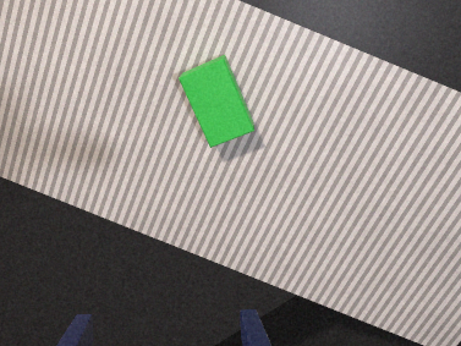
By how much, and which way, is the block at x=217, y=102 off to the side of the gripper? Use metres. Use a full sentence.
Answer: Compared with the fingertips, the block at x=217, y=102 sits off to the side by 0.033 metres to the right.
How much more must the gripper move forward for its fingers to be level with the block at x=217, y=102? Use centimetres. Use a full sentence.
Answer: In the pointing direction, the distance still to close between the jaws and the block at x=217, y=102 is 25.5 centimetres.
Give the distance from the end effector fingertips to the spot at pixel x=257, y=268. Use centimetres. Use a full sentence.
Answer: The spot at pixel x=257, y=268 sits 35.8 centimetres from the gripper's fingertips.
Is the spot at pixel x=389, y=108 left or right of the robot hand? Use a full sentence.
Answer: In the photo, the spot at pixel x=389, y=108 is found to the right of the gripper.
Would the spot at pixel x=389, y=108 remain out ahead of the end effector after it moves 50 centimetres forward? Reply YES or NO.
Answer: NO.
